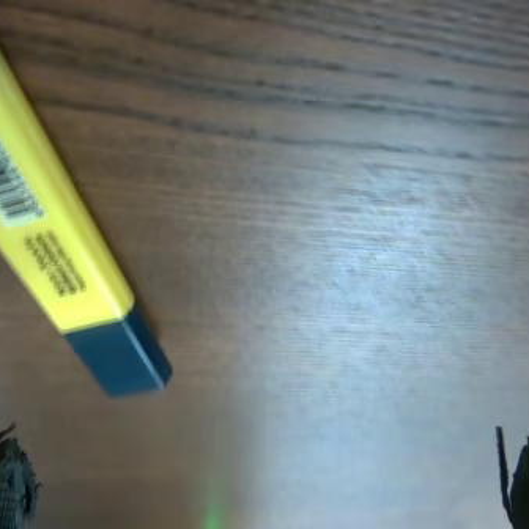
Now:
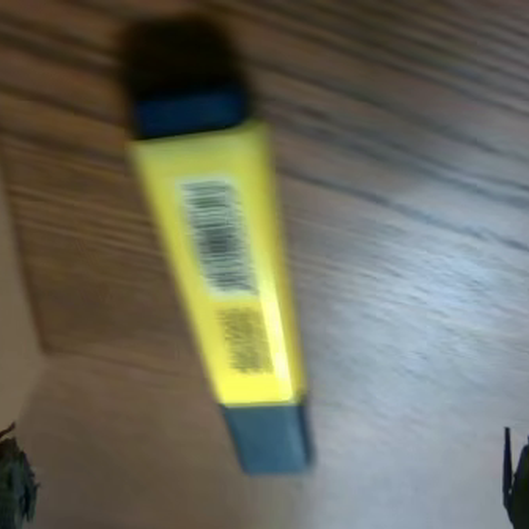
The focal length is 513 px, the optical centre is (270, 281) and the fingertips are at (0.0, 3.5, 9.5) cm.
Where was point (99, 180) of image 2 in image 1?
out of view
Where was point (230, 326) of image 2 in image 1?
[37, 253]
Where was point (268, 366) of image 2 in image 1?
[81, 284]
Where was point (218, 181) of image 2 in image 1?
out of view
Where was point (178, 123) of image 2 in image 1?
out of view
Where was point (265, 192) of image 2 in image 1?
[15, 114]
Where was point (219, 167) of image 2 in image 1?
out of view
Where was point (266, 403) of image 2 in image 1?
[98, 323]
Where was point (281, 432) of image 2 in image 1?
[128, 350]
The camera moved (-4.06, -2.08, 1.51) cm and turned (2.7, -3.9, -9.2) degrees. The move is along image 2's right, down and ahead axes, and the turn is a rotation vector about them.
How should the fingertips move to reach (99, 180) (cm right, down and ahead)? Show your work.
In image 1: out of view, so can't triangulate
Estimated depth ≈ 11.6 cm
Right of the camera = (x - centre x) * depth / focal length = (99 - 270) * 11.6 / 513 = -3.9 cm
Down from the camera = (y - centre y) * depth / focal length = (180 - 281) * 11.6 / 513 = -2.3 cm
From the fingertips = (right, down, depth) - fingertips = (-3.9, -2.3, 11.6) - (0.0, 3.5, 9.5) = (-3.9, -5.8, 2.1) cm
Between the fingers? no
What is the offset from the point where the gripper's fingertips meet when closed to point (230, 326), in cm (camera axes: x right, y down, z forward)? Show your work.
In image 1: (37, 253)
Lens distortion: small
Corrected for the turn = (37, 253) rotated by (-2.7, 3.9, 9.2) degrees = (84, 245)
Parallax in x = 84 - 230 = -146 px
Pixels from centre = 84 - 270 = -186 px
Depth = (focal length * move right - pixels from centre * move ahead) / parallax = (513 * (-4.06) - (-186) * 1.51) / (-146) = (-2082.78 - (-280.86)) / (-146) = -1801.92 / (-146) = 12.3 cm
Right of the camera = (x - centre x) * depth / focal length = (230 - 270) * 12.3 / 513 = -1.0 cm
Down from the camera = (y - centre y) * depth / focal length = (326 - 281) * 12.3 / 513 = 1.1 cm
From the fingertips = (right, down, depth) - fingertips = (-1.0, 1.1, 12.3) - (0.0, 3.5, 9.5) = (-1.0, -2.4, 2.8) cm
Between the fingers? no
